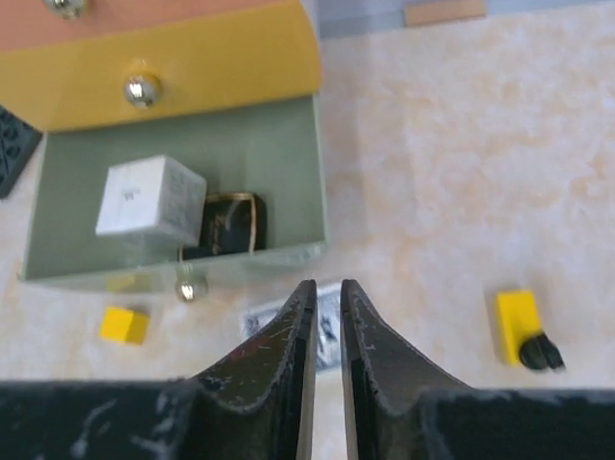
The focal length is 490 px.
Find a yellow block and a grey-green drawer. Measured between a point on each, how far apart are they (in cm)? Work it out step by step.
Yellow block: at (125, 323), depth ≈ 38.3 cm
Grey-green drawer: at (248, 146), depth ≈ 42.1 cm
Gap across the image ≈ 17.1 cm
Depth gap = 42.1 − 38.3 = 3.8 cm
Distance = √(gap across the image² + depth gap²) = √(17.1² + 3.8²) = 17.5 cm
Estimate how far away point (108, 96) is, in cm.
32.3
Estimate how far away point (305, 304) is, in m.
0.119
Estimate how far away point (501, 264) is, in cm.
37.6
